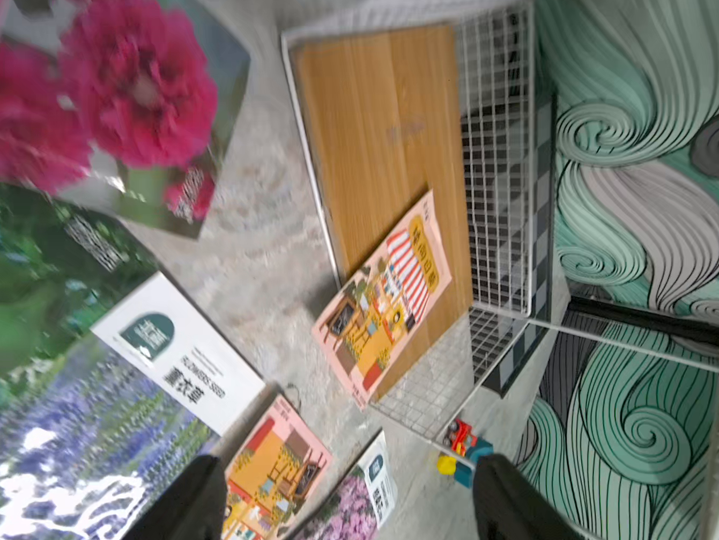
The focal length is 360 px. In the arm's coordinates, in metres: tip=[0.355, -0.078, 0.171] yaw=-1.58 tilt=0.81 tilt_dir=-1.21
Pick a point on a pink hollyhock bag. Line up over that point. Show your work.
Pink hollyhock bag: at (40, 64)
Going straight down, the gripper lands at: (157, 316)
Gap right in the image ≈ -0.036 m
Gap up in the image ≈ 0.119 m
Image right, in the arm's axes = (cos(yaw), sin(yaw)) = (cos(-1.58), sin(-1.58)) = (-0.009, -1.000)
Image up, in the arm's axes = (-sin(yaw), cos(yaw)) = (1.000, -0.009)
Move = gap right · image right + gap up · image up = -0.036 · (-0.009, -1.000) + 0.119 · (1.000, -0.009) = (0.119, 0.035) m
New position = tip + move = (0.355, -0.078) + (0.119, 0.035) = (0.474, -0.043) m
Distance to move = √(0.119² + 0.035²) = 0.124 m
Lined up before the move (within 0.02 m)? 0.124 ≥ 0.02, so no
